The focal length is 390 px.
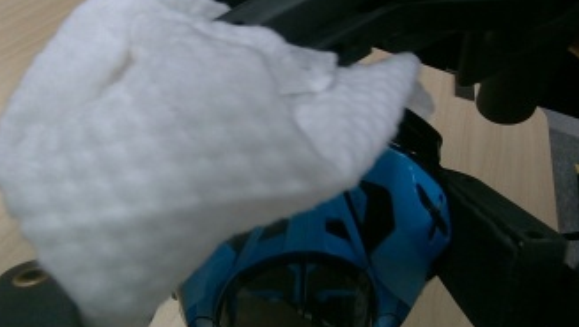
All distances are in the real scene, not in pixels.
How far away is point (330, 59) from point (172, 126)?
3.5 cm

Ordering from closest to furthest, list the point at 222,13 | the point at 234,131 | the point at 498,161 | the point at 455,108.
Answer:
1. the point at 234,131
2. the point at 222,13
3. the point at 498,161
4. the point at 455,108

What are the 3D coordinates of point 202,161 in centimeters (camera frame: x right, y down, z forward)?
(-1.4, 0.0, 6.1)

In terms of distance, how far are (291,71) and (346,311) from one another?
50 millimetres

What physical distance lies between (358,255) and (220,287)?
0.094 ft

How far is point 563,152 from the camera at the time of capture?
4.653ft

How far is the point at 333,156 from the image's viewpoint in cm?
6.5

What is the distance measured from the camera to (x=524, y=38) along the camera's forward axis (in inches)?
3.14

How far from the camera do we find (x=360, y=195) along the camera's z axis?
7.8 cm

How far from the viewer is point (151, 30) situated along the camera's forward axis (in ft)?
0.229

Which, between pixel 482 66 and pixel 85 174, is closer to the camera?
pixel 85 174

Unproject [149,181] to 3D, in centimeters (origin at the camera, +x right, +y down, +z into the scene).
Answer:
(-2.3, 0.3, 6.1)

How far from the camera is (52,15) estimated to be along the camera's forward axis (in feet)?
1.267

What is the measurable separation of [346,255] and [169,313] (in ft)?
0.594

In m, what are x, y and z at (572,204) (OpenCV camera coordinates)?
(0.885, 0.129, 1.261)

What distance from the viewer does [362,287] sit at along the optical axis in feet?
0.258

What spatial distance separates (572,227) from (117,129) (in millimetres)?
1448

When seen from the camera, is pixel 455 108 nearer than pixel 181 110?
No

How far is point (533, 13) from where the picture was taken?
2.90 inches

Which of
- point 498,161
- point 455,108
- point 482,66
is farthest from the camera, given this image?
point 455,108

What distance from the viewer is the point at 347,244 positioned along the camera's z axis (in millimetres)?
77

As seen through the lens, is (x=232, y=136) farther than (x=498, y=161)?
No
